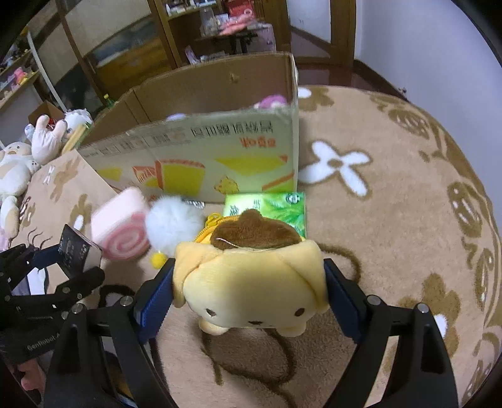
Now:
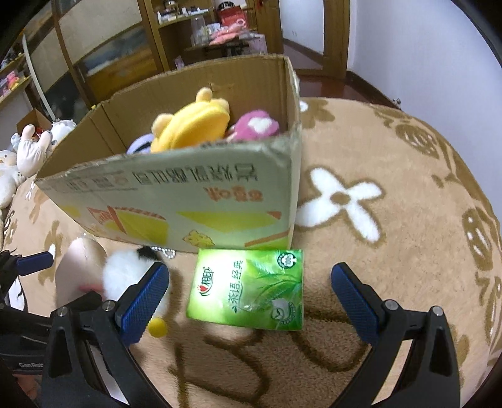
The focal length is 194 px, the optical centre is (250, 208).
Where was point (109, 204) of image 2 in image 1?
[158, 159]
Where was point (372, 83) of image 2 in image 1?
[379, 73]
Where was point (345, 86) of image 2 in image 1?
[352, 74]
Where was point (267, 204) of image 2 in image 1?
[279, 149]
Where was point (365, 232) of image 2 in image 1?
[355, 188]
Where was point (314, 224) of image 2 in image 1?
[314, 181]
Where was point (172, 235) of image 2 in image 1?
[206, 184]
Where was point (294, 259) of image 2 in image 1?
[298, 198]
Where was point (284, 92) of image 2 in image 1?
[290, 81]
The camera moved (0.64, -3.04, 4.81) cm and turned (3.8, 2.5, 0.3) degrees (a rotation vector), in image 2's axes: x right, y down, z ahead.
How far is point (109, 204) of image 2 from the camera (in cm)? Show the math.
In image 1: (158, 159)
Lens distortion: too large to triangulate
Estimated depth ≈ 10.6 cm
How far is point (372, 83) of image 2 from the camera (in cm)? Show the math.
In image 1: (379, 73)
Lens distortion: too large to triangulate
Estimated depth ≈ 115.6 cm
